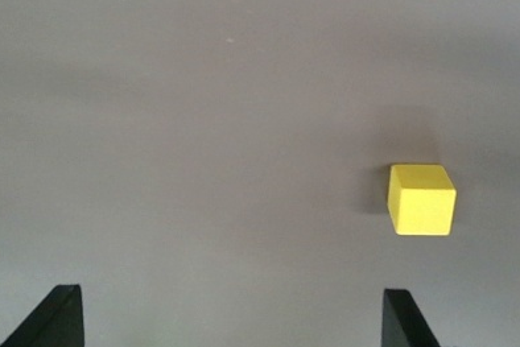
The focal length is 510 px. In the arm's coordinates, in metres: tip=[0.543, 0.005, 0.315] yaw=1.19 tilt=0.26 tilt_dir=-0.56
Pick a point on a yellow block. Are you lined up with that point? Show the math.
Yellow block: pixel (421, 191)
Where the gripper would land: (271, 51)
Gap right in the picture ≈ 0.136 m
Gap up in the picture ≈ -0.120 m
Picture right, in the arm's axes = (cos(yaw), sin(yaw)) = (cos(1.19), sin(1.19)) = (0.372, 0.928)
Picture up, in the arm's axes = (-sin(yaw), cos(yaw)) = (-0.928, 0.372)
Move = gap right × picture right + gap up × picture up = 0.136 × (0.372, 0.928) + (-0.120) × (-0.928, 0.372) = (0.162, 0.082) m
Goal = tip + move = (0.543, 0.005) + (0.162, 0.082) = (0.705, 0.087) m
Length of the move = √(0.162² + 0.082²) = 0.182 m
Lined up (within 0.02 m)? 0.182 ≥ 0.02, so no
